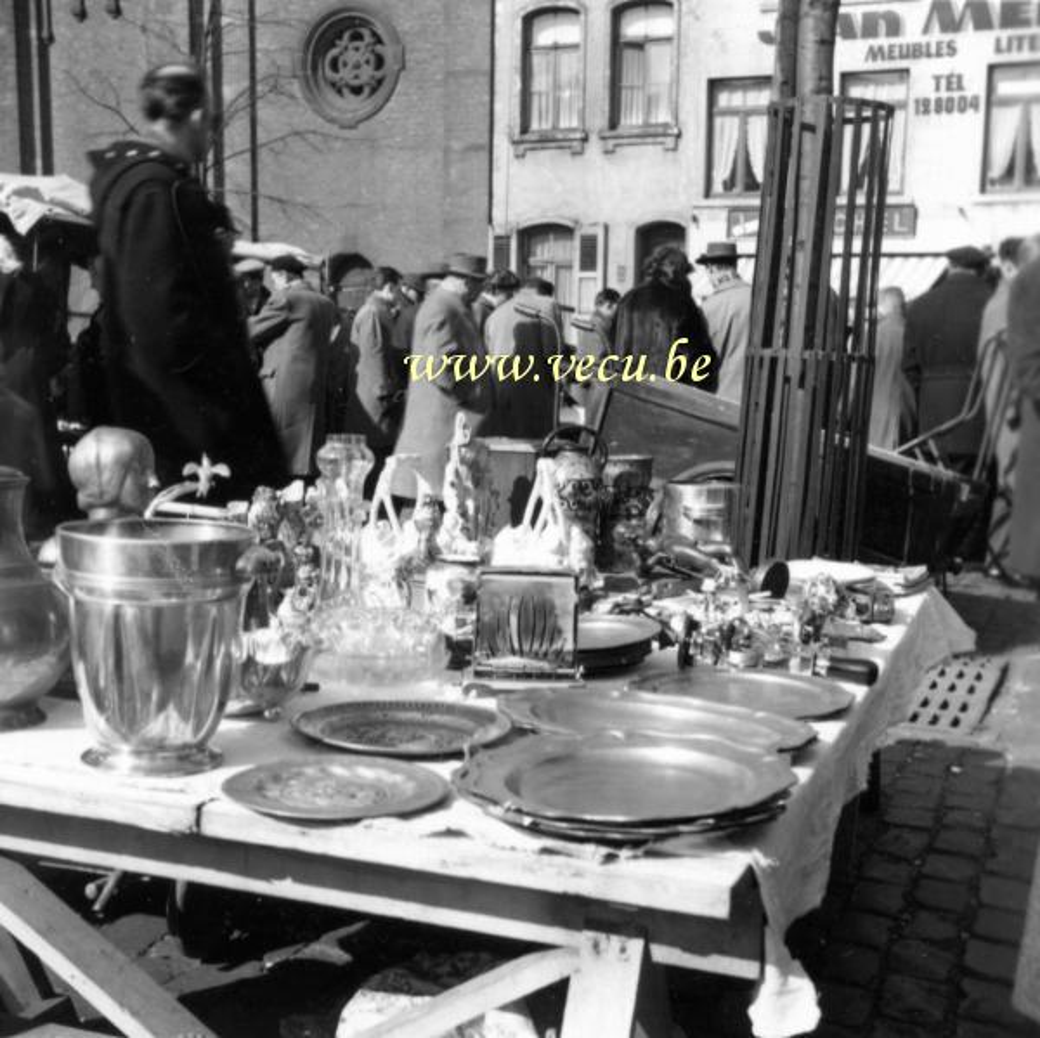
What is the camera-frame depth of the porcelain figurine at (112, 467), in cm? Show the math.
Opposite edges: (112, 426), (112, 518)
True size parallel to the image plane ≈ 13.9 cm
Size in pixels = 518 − 426 = 92 px
Focal length ≈ 1300 px
Distance = focal length × true size ÷ size in pixels = 1300 × 13.9 ÷ 92 = 196.4 cm
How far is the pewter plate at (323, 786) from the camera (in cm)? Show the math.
Opposite edges: (223, 788), (450, 788)
True size parallel to the image plane ≈ 27.2 cm
Size in pixels = 450 − 223 = 227 px
Distance = focal length × true size ÷ size in pixels = 1300 × 27.2 ÷ 227 = 155.8 cm
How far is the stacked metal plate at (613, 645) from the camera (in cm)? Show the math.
Opposite edges: (577, 638), (659, 638)
True size parallel to the image plane ≈ 14.5 cm
Size in pixels = 659 − 577 = 82 px
Distance = focal length × true size ÷ size in pixels = 1300 × 14.5 ÷ 82 = 229.9 cm
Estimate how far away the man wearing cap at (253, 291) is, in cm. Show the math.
Opposite edges: (245, 259), (257, 314)
True size parallel to the image plane ≈ 37.0 cm
Size in pixels = √((257 − 245)² + (314 − 259)²) = 56 px
Distance = focal length × true size ÷ size in pixels = 1300 × 37.0 ÷ 56 = 858.9 cm
